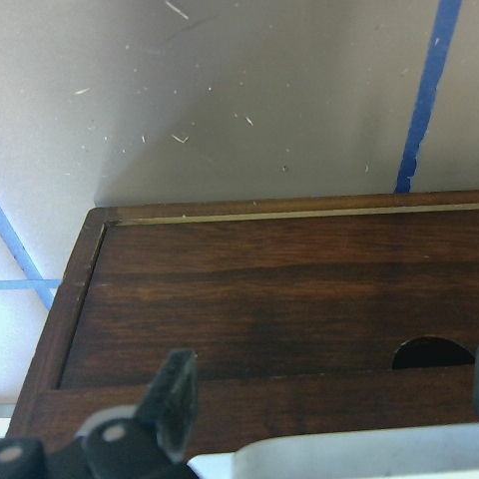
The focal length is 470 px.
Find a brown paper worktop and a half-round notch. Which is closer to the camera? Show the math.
Brown paper worktop: pixel (273, 99), depth ~ 22.9 cm
Half-round notch: pixel (433, 352), depth ~ 20.6 cm
Depths: 20.6 < 22.9
Answer: half-round notch
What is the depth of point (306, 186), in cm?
27.0
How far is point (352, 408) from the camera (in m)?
0.177
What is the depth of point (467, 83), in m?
0.228
